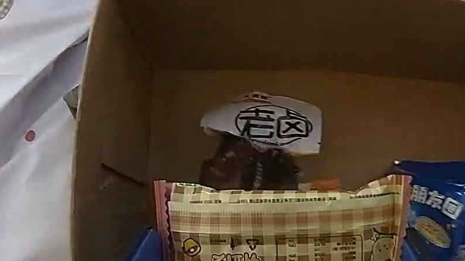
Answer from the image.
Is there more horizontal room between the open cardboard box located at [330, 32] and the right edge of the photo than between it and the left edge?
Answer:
No.
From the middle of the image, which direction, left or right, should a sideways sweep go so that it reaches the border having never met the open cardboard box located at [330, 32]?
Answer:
Left.
